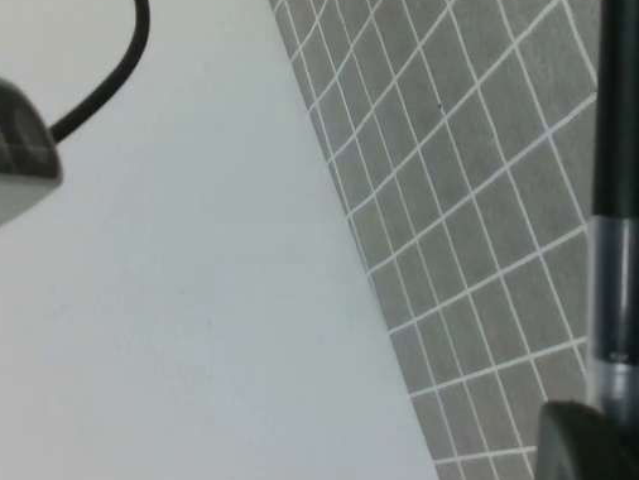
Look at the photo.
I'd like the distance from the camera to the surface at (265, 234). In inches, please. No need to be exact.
26in
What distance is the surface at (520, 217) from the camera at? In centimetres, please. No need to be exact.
50cm
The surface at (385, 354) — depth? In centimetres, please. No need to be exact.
66cm
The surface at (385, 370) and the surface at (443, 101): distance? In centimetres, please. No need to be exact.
24cm
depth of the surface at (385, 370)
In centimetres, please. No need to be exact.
65cm
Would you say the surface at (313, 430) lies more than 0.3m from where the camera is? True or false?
True
